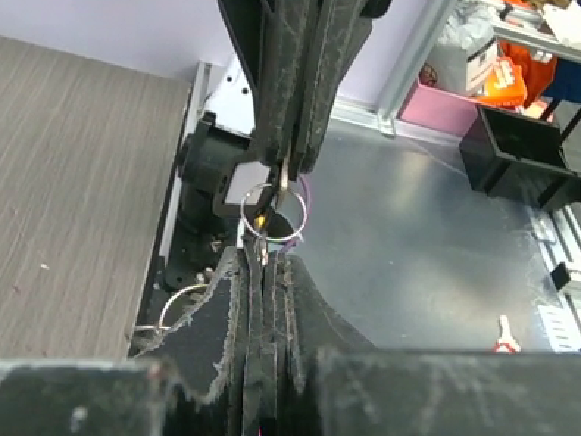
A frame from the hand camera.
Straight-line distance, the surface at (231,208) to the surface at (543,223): 19.8 inches.
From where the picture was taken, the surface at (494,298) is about 27.9 inches away.
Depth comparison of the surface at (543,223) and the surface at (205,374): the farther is the surface at (543,223).
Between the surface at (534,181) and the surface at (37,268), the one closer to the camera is the surface at (37,268).
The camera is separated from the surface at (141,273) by 22.9 inches.
